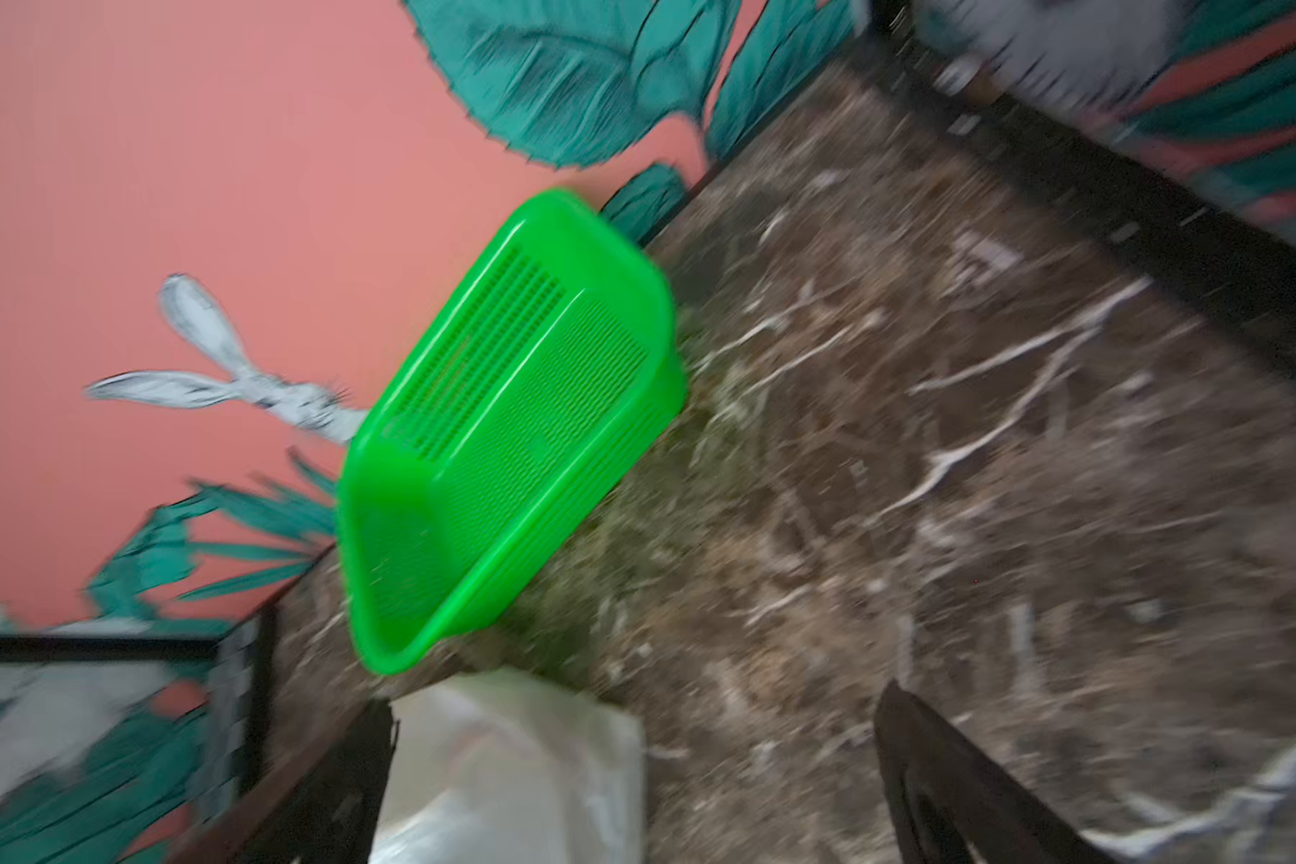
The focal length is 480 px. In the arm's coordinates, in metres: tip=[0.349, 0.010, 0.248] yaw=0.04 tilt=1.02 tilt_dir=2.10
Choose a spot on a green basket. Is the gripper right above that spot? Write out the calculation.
Green basket: at (535, 391)
Going straight down, the gripper lands at: (889, 680)
Gap right in the image ≈ -0.294 m
Gap up in the image ≈ 0.252 m
Image right, in the arm's axes = (cos(yaw), sin(yaw)) = (cos(0.04), sin(0.04)) = (0.999, 0.040)
Image up, in the arm's axes = (-sin(yaw), cos(yaw)) = (-0.040, 0.999)
Move = gap right × image right + gap up × image up = -0.294 × (0.999, 0.040) + 0.252 × (-0.040, 0.999) = (-0.304, 0.240) m
Goal = tip + move = (0.349, 0.010) + (-0.304, 0.240) = (0.045, 0.250) m
Length of the move = √((-0.304)² + 0.240²) = 0.387 m
Lined up (within 0.02 m)? 0.387 ≥ 0.02, so no
